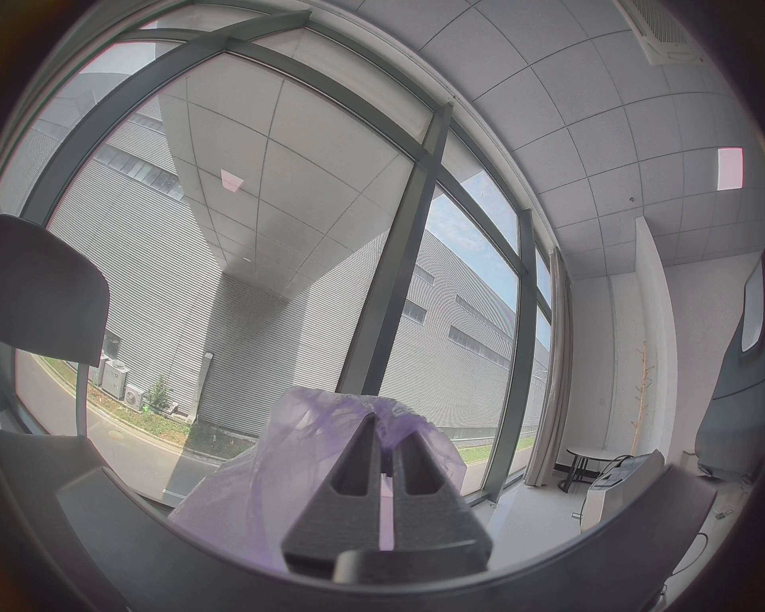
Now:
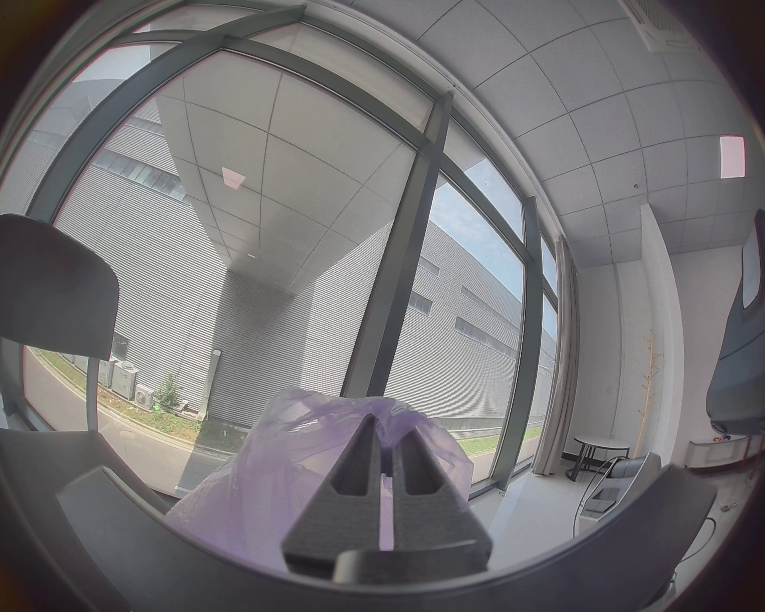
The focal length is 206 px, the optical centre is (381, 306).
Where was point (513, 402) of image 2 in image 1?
[506, 412]
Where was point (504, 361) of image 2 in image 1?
[497, 371]
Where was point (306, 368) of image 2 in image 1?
[298, 374]
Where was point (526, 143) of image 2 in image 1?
[523, 156]
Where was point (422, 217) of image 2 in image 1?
[418, 227]
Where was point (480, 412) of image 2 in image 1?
[472, 422]
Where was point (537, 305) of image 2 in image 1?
[530, 316]
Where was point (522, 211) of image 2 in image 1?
[517, 223]
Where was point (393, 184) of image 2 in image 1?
[390, 193]
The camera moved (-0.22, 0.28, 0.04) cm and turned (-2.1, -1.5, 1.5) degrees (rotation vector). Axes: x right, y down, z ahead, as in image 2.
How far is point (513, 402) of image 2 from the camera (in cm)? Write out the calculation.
Same point in image 1: (506, 412)
Lens distortion: too large to triangulate
Depth ≈ 141.2 cm
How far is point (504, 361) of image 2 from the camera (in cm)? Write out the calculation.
Same point in image 1: (497, 371)
Lens distortion: too large to triangulate
Depth ≈ 136.0 cm
